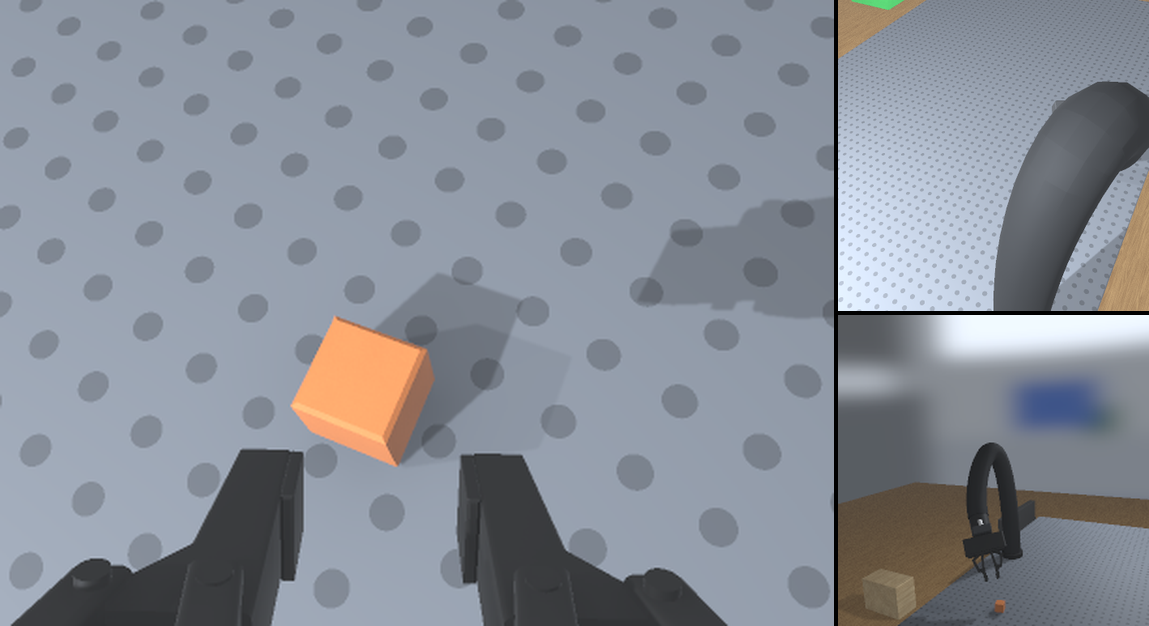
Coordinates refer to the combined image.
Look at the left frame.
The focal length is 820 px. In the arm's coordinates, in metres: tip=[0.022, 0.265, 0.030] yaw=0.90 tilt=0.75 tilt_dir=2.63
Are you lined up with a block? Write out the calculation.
Block: at (364, 390)
Going straight down, the gripper lands at: (424, 556)
Gap right in the picture: about -0.013 m
Gap up in the picture: about 0.036 m
Picture right, in the arm's axes = (cos(yaw), sin(yaw)) = (cos(0.90), sin(0.90)) = (0.622, 0.783)
Picture up, in the arm's axes = (-sin(yaw), cos(yaw)) = (-0.783, 0.622)
Move = gap right * picture right + gap up * picture up = -0.013 * (0.622, 0.783) + 0.036 * (-0.783, 0.622) = (-0.036, 0.012) m
New position = tip + move = (0.022, 0.265) + (-0.036, 0.012) = (-0.014, 0.277) m
Distance to move = sqrt((-0.036)^2 + 0.012^2) = 0.038 m
Lined up (within 0.02 m)? 0.038 >= 0.02, so no
